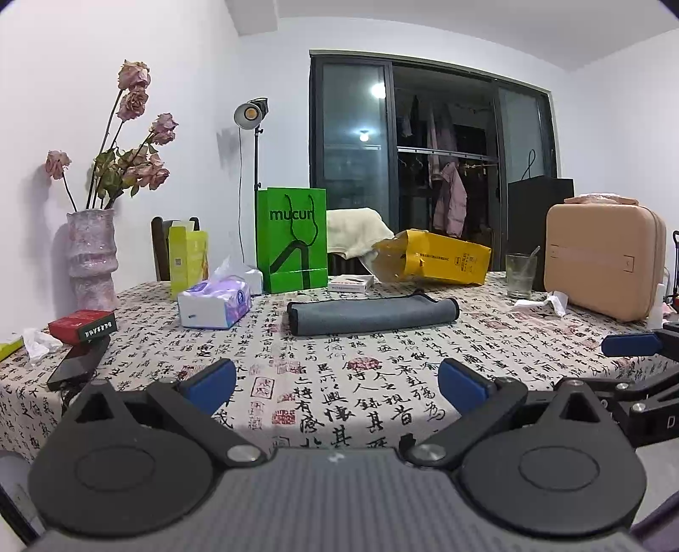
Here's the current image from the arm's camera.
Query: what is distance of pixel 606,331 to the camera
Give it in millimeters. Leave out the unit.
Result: 416
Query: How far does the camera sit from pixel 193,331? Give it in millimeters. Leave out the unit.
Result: 499
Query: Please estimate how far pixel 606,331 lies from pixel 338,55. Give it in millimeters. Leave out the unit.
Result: 2587
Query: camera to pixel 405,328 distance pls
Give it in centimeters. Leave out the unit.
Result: 51.9
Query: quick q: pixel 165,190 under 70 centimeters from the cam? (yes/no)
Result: no
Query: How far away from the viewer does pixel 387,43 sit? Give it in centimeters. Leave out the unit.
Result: 204.9
